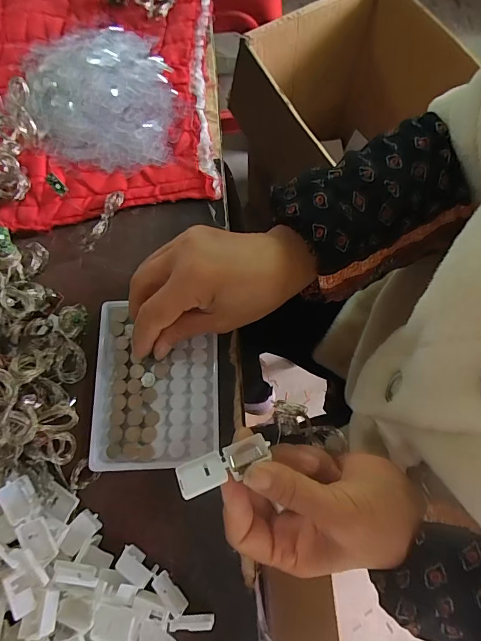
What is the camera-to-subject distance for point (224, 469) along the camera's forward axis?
0.722 ft

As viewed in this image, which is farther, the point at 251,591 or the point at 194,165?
the point at 194,165

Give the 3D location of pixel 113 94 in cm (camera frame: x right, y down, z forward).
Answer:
(-11.9, -21.2, 35.8)

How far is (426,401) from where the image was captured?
220 mm

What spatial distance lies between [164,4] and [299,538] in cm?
51.7

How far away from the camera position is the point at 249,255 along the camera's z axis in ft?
0.834

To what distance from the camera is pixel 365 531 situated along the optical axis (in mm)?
205

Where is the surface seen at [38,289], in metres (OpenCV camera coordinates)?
(-0.156, -0.024, 0.293)

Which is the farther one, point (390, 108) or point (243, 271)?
point (390, 108)

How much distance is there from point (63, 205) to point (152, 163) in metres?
0.089

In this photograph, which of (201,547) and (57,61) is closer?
(201,547)

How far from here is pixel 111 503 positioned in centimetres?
27.7

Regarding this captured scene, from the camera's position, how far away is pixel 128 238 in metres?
0.341

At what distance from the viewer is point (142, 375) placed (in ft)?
0.950

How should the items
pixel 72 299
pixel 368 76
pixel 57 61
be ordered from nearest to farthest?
pixel 72 299 < pixel 57 61 < pixel 368 76

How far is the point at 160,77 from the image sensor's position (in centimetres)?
37.8

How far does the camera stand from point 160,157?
35.5cm

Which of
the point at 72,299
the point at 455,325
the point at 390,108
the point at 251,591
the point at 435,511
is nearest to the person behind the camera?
the point at 455,325

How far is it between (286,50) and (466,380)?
0.817m

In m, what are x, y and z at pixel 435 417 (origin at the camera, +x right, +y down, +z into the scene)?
(0.113, 0.056, 0.217)

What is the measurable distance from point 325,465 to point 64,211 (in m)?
0.304

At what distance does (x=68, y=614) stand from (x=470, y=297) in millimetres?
313

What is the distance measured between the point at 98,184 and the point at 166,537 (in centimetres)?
30.0
